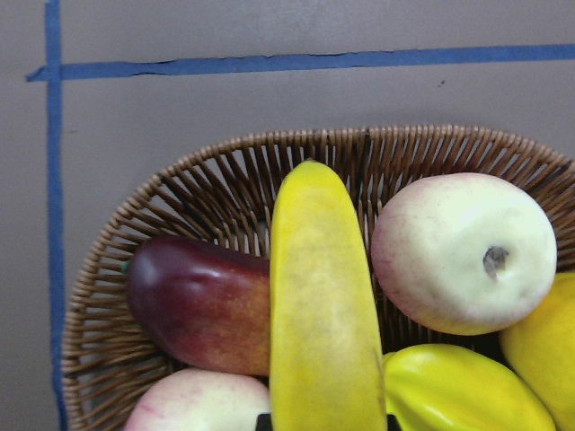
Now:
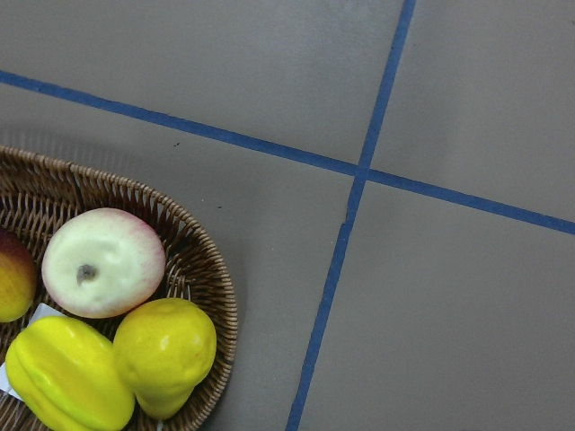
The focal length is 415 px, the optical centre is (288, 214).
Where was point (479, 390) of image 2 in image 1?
out of view
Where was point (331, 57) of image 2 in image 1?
out of view
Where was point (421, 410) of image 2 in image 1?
out of view
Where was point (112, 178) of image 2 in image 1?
[431, 129]
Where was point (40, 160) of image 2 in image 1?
[323, 136]
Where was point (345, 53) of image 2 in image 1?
out of view
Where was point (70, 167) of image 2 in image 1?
[369, 133]
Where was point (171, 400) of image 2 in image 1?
out of view
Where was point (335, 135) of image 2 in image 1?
out of view
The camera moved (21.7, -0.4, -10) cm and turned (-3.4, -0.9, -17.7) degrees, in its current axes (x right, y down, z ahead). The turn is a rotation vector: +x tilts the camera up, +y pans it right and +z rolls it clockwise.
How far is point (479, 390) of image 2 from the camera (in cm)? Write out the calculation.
Match in image 1: out of view, so can't triangulate
Estimated depth ≈ 35.5 cm
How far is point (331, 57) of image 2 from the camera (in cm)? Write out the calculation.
Match in image 1: out of view, so can't triangulate
Estimated depth ≈ 35.2 cm
